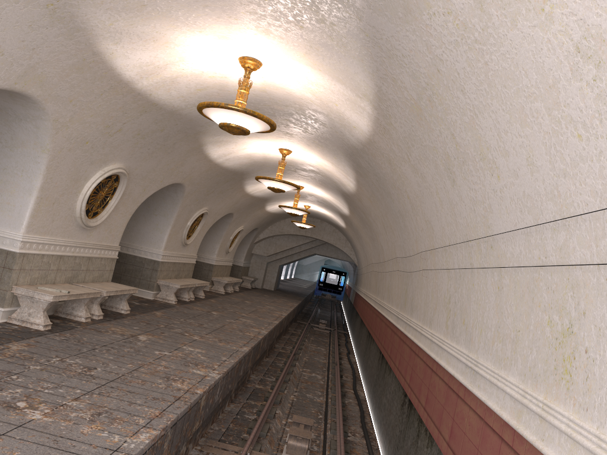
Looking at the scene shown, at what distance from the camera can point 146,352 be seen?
7.29 metres

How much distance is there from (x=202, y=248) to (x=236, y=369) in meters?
11.4

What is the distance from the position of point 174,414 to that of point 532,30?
14.4 feet

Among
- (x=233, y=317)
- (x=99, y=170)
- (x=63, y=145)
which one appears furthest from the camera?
(x=233, y=317)

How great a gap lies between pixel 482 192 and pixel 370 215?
813 cm

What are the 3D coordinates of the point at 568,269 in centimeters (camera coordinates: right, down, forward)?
(137, 22, 272)

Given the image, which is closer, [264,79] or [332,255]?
[264,79]

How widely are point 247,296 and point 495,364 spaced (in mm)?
17125

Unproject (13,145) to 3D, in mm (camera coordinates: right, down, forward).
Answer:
(-3883, -1099, 7034)

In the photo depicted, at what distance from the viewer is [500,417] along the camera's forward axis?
351cm

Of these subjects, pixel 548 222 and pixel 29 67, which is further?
pixel 29 67

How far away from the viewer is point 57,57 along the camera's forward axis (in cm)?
569

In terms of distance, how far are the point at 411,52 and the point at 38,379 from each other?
4584mm

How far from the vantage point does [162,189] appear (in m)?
12.6

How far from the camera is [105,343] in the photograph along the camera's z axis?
732cm

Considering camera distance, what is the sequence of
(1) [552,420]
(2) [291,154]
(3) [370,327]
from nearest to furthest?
1. (1) [552,420]
2. (2) [291,154]
3. (3) [370,327]

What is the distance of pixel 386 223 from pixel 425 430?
483 cm

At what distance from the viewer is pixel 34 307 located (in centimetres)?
731

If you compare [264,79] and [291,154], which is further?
[291,154]

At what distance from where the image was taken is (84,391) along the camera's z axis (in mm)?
5096

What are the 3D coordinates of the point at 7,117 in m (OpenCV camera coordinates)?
(-3.77, -1.40, 6.70)

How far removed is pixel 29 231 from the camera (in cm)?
740

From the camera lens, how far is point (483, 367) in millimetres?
3999
